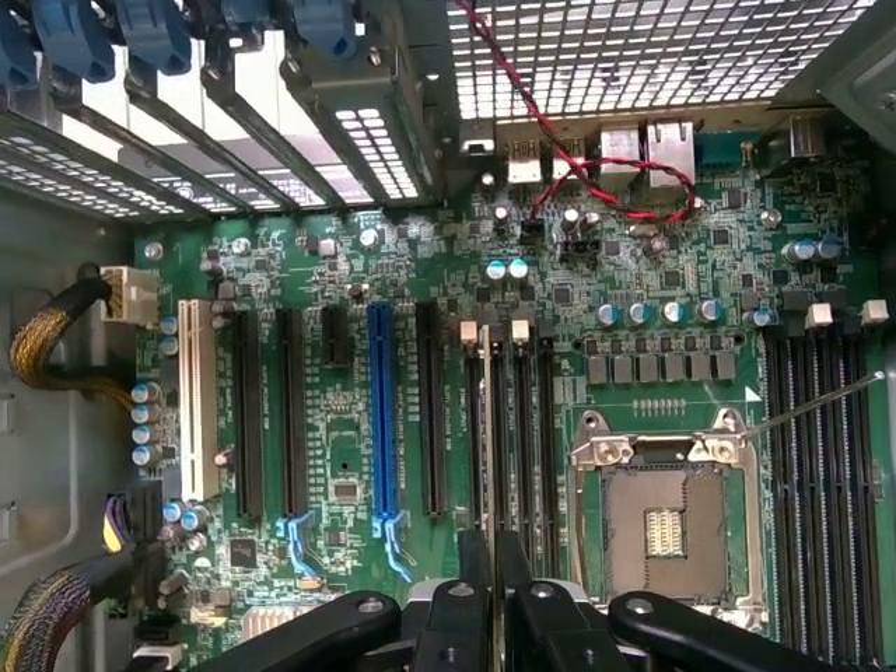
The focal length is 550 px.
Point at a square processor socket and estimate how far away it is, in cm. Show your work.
Location: (671, 518)
Opposite edges: (606, 537), (726, 533)
Size in the image = √((726 - 606)² + (537 - 533)²) = 120 px
Physical size ≈ 4.9 cm
Distance from the camera = focal length × physical size / size in the image = 550 × 4.9 / 120 = 22.5 cm
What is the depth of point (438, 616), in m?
0.091
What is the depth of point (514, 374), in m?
0.235
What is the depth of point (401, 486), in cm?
24.0
